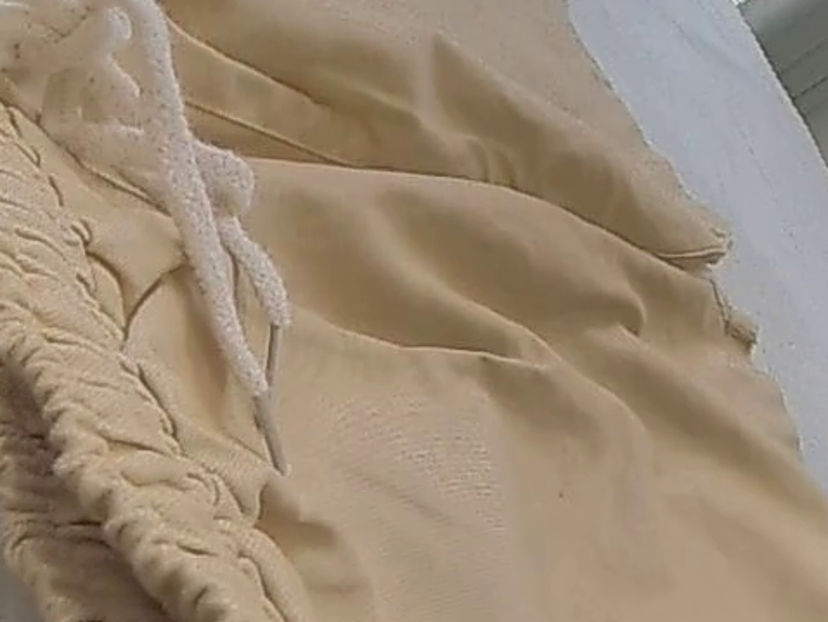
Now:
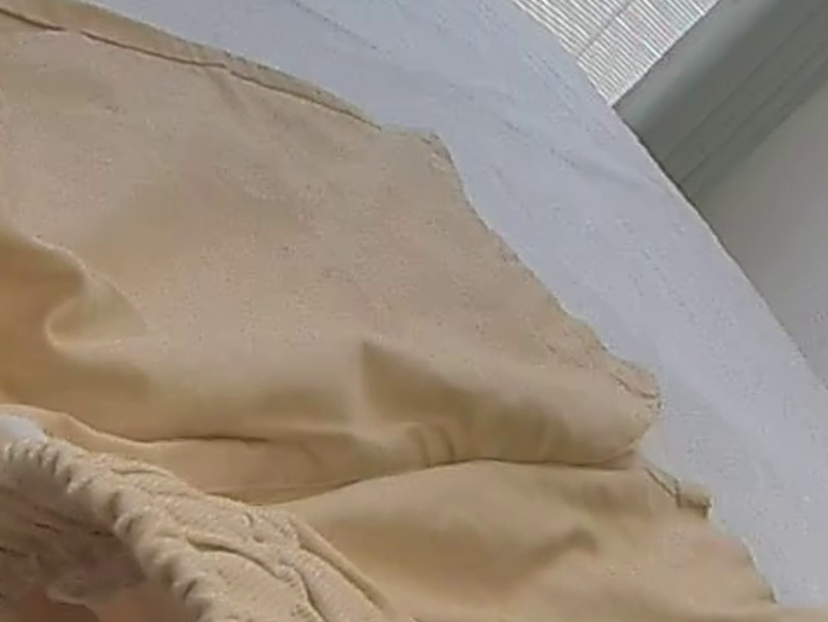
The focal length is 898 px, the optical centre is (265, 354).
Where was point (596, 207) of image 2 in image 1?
[695, 80]
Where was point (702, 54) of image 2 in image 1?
out of view
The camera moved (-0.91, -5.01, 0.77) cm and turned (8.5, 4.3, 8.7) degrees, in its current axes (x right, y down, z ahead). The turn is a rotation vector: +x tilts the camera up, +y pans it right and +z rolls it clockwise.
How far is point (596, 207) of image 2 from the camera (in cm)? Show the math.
In image 1: (695, 80)
Lens distortion: too large to triangulate
Estimated depth ~ 81.9 cm
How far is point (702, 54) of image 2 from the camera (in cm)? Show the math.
In image 1: out of view, so can't triangulate
Estimated depth ~ 175.0 cm
